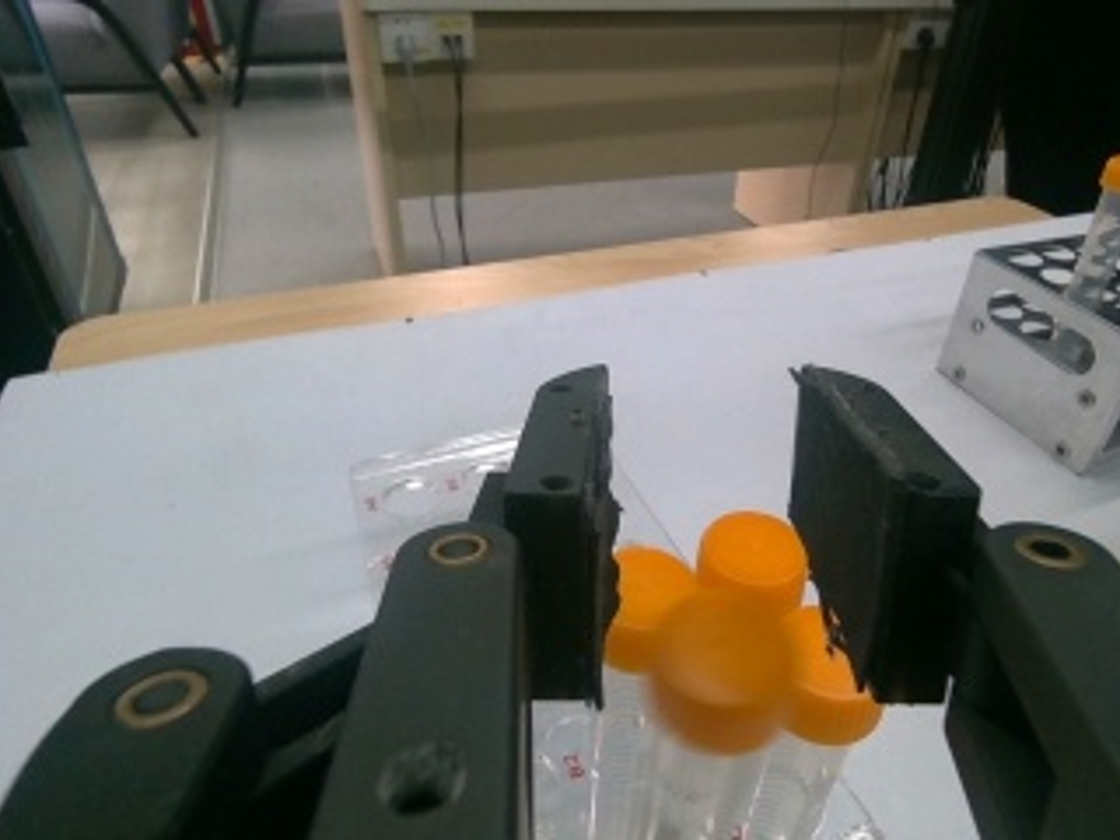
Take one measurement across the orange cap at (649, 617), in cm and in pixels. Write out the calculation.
Actual span ≈ 2.1 cm
Edge pixels: (643, 669), (658, 551)
Span in the image = √((658 − 643)² + (669 − 551)²) = 119 px
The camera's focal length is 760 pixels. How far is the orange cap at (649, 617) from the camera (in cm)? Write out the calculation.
Distance = focal length × actual span ÷ span in the image = 760 × 2.1 ÷ 119 = 13.4 cm
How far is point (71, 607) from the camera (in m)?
0.271
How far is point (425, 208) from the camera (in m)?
1.669
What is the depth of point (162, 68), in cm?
298.1
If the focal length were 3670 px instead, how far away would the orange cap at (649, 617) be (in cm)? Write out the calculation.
Distance = focal length × actual span ÷ span in the image = 3670 × 2.1 ÷ 119 = 64.8 cm
